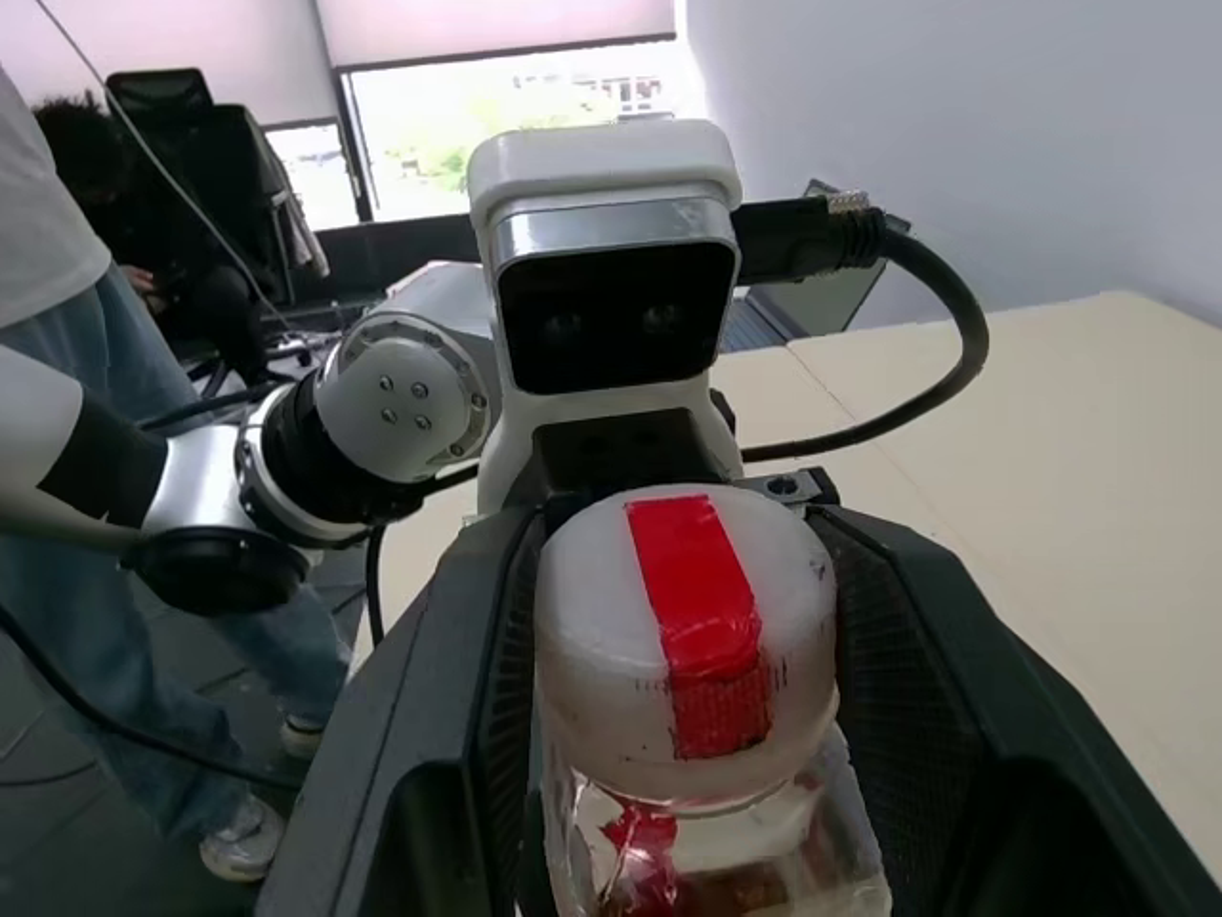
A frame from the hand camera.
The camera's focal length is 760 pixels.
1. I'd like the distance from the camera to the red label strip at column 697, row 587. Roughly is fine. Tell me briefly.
I'd estimate 8 cm.
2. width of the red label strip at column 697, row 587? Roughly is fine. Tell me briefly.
Roughly 1 cm.
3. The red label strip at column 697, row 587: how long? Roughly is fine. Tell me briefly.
Roughly 3 cm at its longest.
